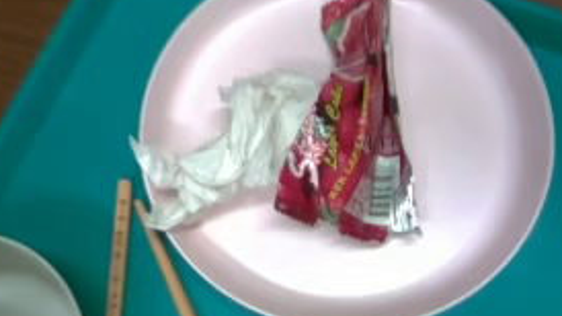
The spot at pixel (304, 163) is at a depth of 30.3 cm.
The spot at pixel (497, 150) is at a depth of 32.9 cm.
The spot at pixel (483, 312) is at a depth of 31.7 cm.
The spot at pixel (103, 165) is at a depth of 34.6 cm.
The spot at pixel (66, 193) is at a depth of 34.2 cm.
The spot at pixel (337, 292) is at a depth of 31.3 cm.
